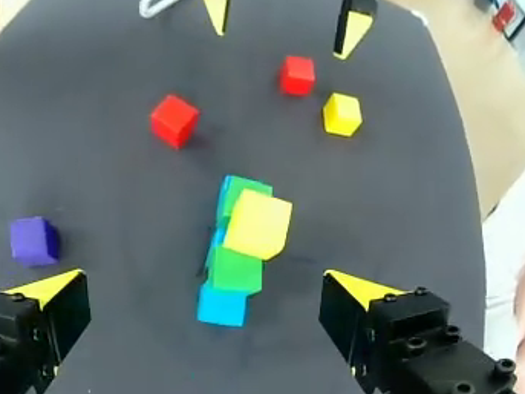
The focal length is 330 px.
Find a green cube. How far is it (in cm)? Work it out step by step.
Position in the image: (234, 272)
Opposite edges: (208, 265), (261, 275)
Apparent size = √((261 − 208)² + (275 − 265)²) = 54 px
Actual size ≈ 3.3 cm
Distance = focal length × actual size / apparent size = 330 × 3.3 / 54 = 20.2 cm
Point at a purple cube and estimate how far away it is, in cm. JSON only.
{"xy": [34, 241], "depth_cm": 20.5}
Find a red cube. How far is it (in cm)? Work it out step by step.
Position in the image: (173, 118)
Opposite edges: (162, 138), (186, 101)
Apparent size = √((186 − 162)² + (138 − 101)²) = 44 px
Actual size ≈ 3.9 cm
Distance = focal length × actual size / apparent size = 330 × 3.9 / 44 = 29.2 cm
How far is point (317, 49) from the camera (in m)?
0.400
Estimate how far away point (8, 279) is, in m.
0.213
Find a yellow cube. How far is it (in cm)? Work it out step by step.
Position in the image: (259, 219)
Opposite edges: (249, 255), (269, 196)
Apparent size = √((269 − 249)² + (255 − 196)²) = 62 px
Actual size ≈ 3.6 cm
Distance = focal length × actual size / apparent size = 330 × 3.6 / 62 = 19.2 cm
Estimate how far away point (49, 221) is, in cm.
24.4
